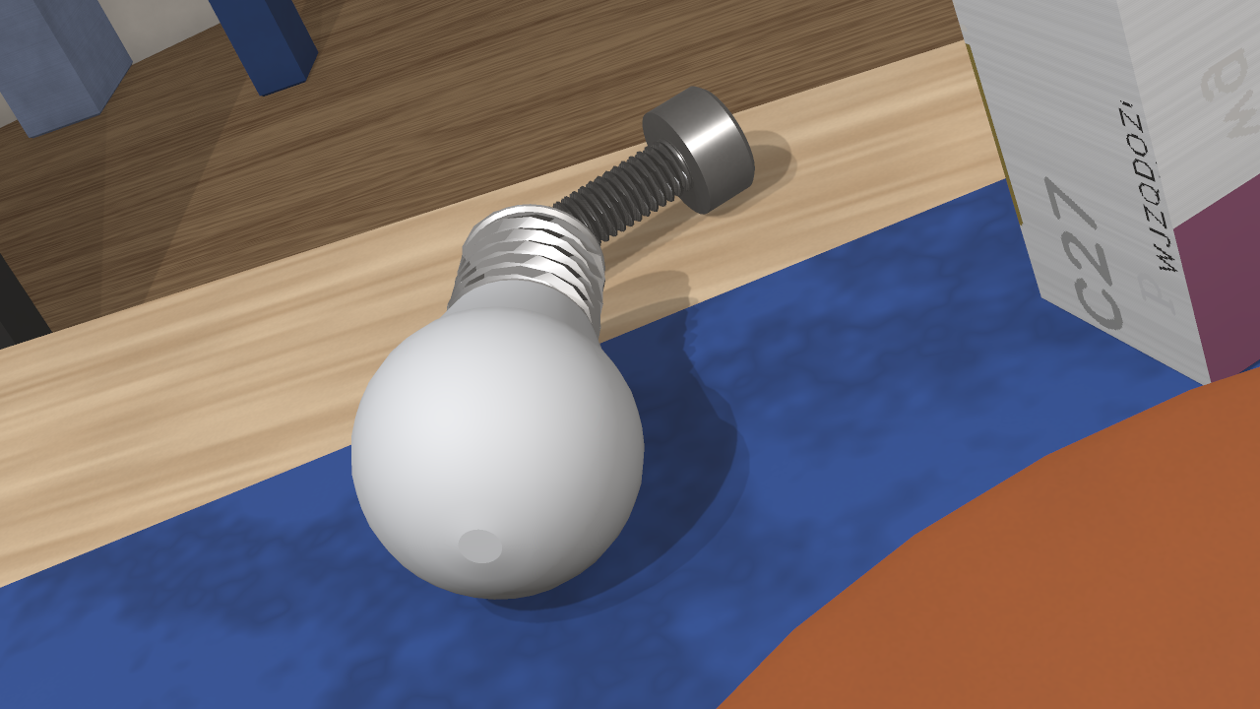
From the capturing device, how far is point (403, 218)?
1.910m

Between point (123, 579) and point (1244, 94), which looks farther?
point (123, 579)

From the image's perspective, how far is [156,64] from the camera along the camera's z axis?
267.0 cm

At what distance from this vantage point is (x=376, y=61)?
233.1 cm

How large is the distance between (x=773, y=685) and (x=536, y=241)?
111mm

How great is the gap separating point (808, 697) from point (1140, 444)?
0.052 meters

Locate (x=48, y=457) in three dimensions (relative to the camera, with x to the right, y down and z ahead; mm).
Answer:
(-121, 21, 374)

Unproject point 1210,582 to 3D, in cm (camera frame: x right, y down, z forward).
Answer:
(6.7, 2.6, 20.8)

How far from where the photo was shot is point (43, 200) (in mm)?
2370

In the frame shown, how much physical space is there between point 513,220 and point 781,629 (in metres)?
0.091

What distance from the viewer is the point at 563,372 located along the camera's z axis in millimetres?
255

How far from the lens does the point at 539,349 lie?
256mm

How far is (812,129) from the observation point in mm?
367

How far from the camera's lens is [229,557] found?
1.037 ft

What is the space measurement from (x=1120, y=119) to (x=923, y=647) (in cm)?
7.7

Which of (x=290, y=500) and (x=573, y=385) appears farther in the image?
(x=290, y=500)

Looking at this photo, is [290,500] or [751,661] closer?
[751,661]

